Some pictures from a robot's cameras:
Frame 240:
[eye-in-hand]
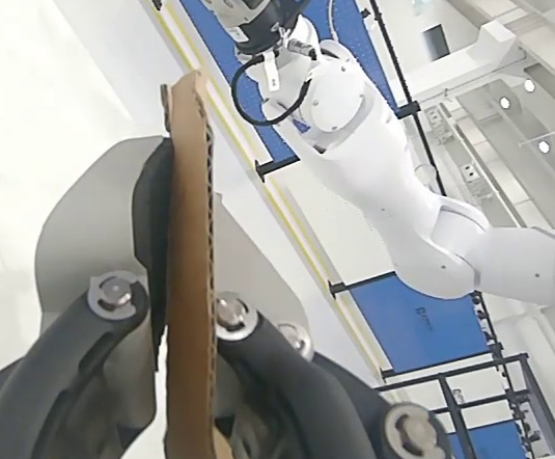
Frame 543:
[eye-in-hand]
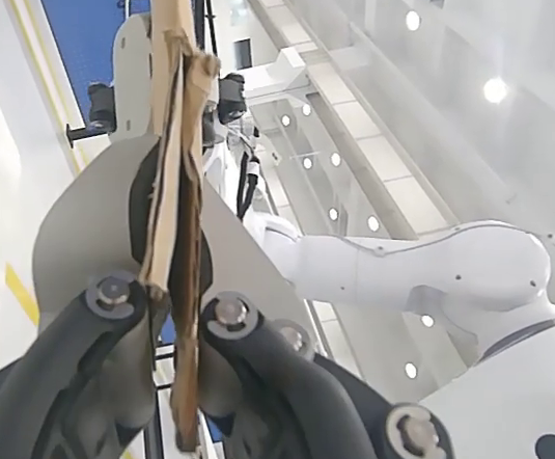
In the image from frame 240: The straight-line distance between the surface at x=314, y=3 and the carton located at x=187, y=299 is 10.3 feet.
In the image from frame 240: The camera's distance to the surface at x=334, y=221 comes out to 13.9 feet.
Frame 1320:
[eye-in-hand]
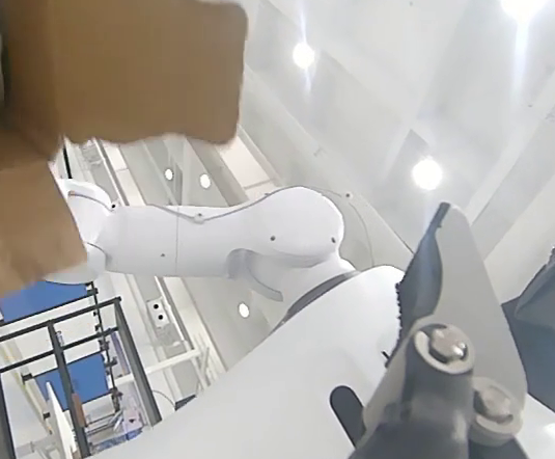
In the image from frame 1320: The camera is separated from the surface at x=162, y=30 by 0.4 feet.
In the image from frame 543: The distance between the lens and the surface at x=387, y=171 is 20.3 feet.
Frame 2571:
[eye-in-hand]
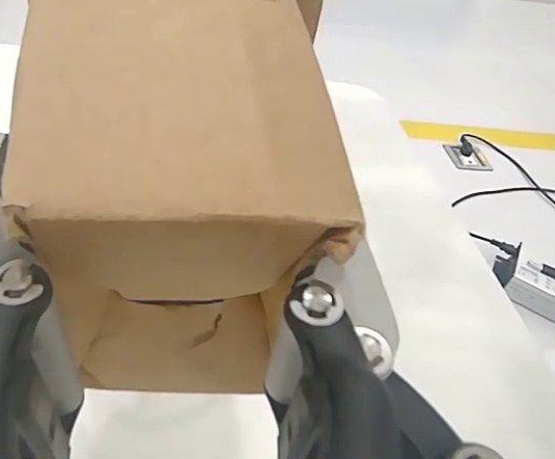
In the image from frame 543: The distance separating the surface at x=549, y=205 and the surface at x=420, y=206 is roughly 4.1 feet.
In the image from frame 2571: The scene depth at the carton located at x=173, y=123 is 0.3 feet.
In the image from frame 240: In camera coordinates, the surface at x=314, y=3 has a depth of 9.6 feet.
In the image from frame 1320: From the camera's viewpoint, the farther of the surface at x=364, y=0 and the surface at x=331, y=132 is the surface at x=331, y=132.
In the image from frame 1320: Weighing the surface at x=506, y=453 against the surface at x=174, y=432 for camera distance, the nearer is the surface at x=506, y=453.
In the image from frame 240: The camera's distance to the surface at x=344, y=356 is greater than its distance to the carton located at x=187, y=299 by 12.9 feet.
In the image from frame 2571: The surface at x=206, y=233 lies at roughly 0.3 feet from the camera.
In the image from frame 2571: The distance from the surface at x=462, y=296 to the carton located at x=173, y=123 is 1.1 feet.
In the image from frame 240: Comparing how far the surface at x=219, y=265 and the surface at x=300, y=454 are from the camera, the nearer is the surface at x=300, y=454.
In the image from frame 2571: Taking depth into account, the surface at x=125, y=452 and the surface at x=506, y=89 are 7.2 feet apart.
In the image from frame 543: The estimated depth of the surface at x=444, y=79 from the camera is 18.5 feet.
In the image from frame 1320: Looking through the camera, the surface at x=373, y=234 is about 17.5 feet away.
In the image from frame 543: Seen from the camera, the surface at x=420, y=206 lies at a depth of 19.5 feet.
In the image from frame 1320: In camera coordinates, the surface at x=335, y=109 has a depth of 17.9 feet.
